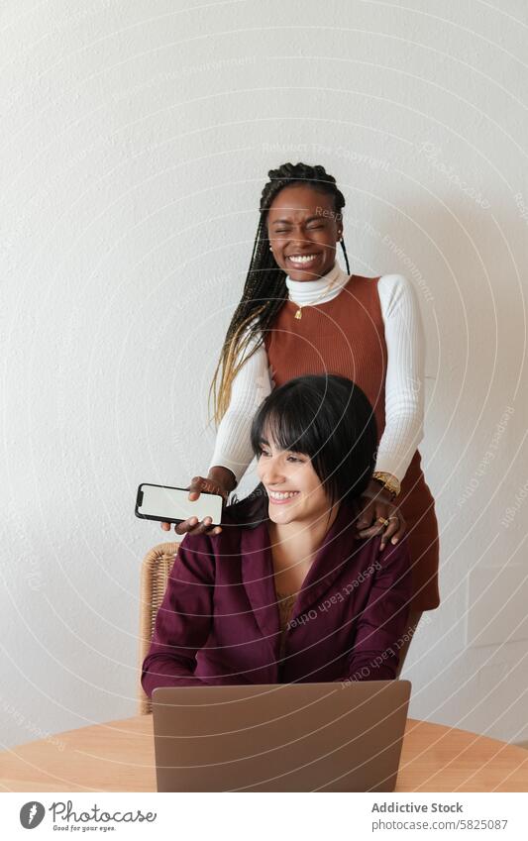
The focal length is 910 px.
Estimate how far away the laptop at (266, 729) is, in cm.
85.1
